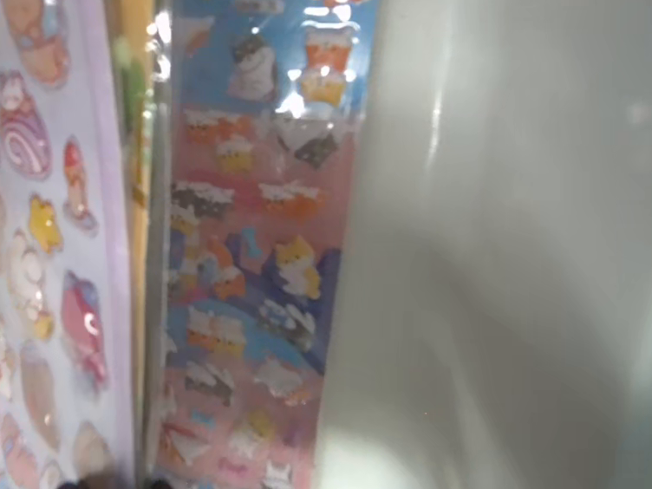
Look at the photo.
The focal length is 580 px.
Point column 56, row 390 is at a depth of 10.7 centimetres.
In camera coordinates, point column 59, row 269 has a depth of 10.0 centimetres.
Point column 142, row 459 is at a depth of 9.3 centimetres.
The direct distance between point column 142, row 459 and point column 59, row 269 works out to 3.4 centimetres.
Point column 88, row 426 has a depth from the camera of 10.1 centimetres.
